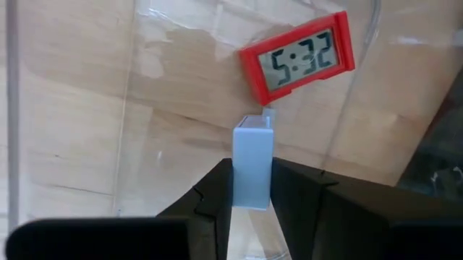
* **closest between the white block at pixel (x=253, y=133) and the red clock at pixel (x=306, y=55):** the white block
